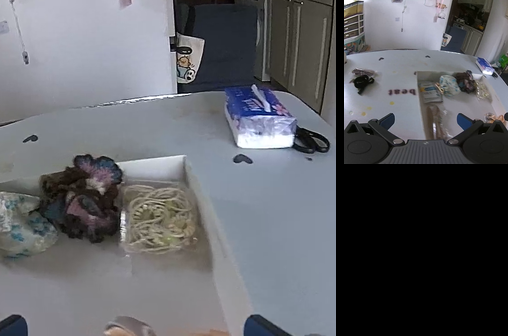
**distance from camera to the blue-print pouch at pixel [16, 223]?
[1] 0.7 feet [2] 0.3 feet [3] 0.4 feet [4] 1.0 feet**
4

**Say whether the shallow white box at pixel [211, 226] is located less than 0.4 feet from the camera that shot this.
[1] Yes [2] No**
2

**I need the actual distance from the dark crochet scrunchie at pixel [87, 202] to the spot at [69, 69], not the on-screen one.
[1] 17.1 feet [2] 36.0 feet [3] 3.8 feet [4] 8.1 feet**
3

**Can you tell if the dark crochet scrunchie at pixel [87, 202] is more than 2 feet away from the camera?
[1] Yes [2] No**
2

